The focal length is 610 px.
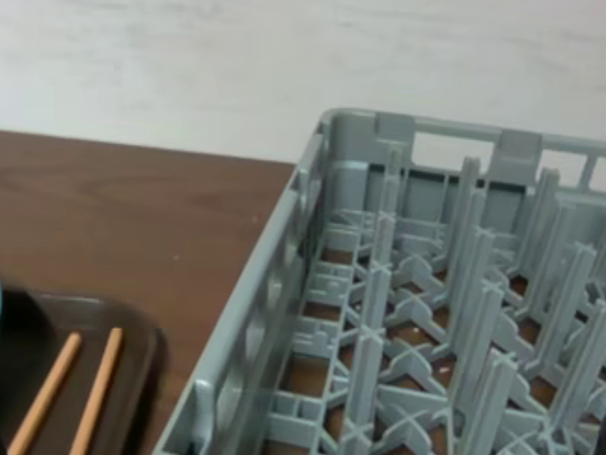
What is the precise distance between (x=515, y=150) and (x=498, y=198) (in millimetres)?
41

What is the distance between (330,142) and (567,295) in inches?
8.11

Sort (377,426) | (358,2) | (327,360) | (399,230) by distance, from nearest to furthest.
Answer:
(377,426) → (327,360) → (399,230) → (358,2)

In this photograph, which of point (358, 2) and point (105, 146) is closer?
point (358, 2)

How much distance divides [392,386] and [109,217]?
0.933ft

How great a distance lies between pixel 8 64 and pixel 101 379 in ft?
1.359

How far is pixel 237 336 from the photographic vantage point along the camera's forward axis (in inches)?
9.08

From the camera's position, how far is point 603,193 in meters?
0.477

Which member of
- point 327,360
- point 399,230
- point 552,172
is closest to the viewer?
point 327,360

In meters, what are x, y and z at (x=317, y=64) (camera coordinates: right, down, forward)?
(0.014, -0.152, 0.568)

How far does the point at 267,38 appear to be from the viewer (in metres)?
0.562

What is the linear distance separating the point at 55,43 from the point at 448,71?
14.82 inches

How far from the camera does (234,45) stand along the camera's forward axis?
1.862ft

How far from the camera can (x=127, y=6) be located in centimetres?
56.1

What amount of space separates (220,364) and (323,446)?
110 millimetres

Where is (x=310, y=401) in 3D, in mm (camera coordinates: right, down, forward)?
(4, 91, 313)

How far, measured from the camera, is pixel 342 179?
1.616 ft

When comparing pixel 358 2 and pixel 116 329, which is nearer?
pixel 116 329

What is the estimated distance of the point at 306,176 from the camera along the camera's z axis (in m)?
0.364

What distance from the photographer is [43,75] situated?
601 mm

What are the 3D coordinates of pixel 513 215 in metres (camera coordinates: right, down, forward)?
(0.169, -0.010, 0.491)

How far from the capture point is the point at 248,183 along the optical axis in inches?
22.61

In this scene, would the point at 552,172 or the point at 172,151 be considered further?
the point at 172,151
